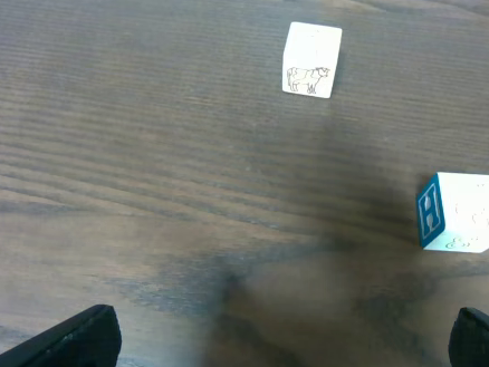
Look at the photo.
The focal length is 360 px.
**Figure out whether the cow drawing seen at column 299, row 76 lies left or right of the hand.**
Hmm, right.

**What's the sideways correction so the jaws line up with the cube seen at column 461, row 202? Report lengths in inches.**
Just about 3.3 inches right.

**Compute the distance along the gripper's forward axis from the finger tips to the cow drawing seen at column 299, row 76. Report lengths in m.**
I'd say 0.153 meters.

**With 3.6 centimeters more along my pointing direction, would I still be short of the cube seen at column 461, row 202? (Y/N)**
Y

